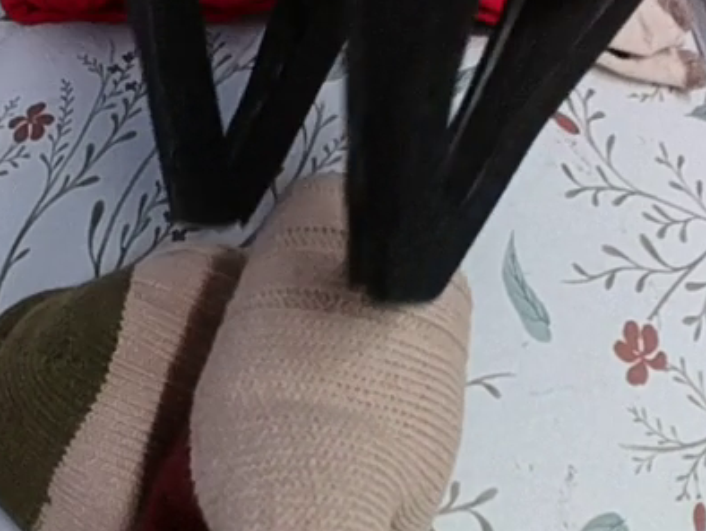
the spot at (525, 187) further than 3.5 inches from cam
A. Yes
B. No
A
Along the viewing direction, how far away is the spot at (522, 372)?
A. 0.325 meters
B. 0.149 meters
B
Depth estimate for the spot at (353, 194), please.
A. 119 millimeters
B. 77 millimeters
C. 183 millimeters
B
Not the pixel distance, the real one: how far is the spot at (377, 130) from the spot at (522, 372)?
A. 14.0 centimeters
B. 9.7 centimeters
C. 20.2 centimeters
B
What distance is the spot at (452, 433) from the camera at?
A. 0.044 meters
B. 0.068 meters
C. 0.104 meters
C
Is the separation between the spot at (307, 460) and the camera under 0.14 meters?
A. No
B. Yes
B
